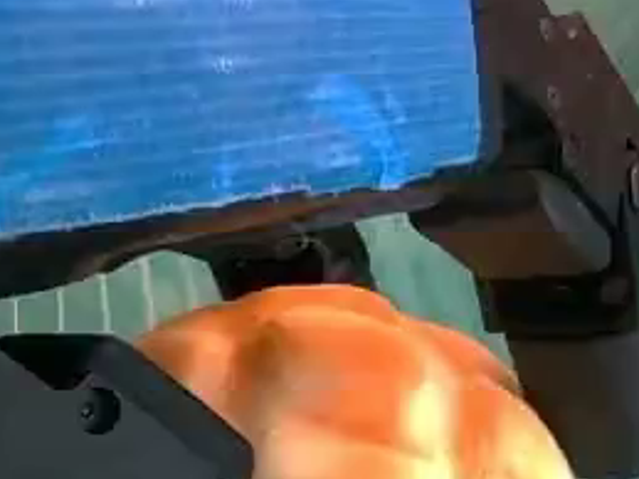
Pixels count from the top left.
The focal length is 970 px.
**Question:** Looking at this photo, is the surface at (230, 85) or the surface at (450, 307) farther from where the picture was taken?
**Answer:** surface at (450, 307)

**Question:** Can you tell how far the surface at (124, 171) is from the camera, in millimeters? Just the number.
**Answer:** 64

**Question:** How far is it from the surface at (445, 260) over to the surface at (383, 280), in millimeters? Just the number.
**Answer:** 17

**Question:** In this photo, does the surface at (376, 425) lie less than 100 millimeters from the point the shot was taken from? Write 1 for yes and 0 for no.
**Answer:** 0

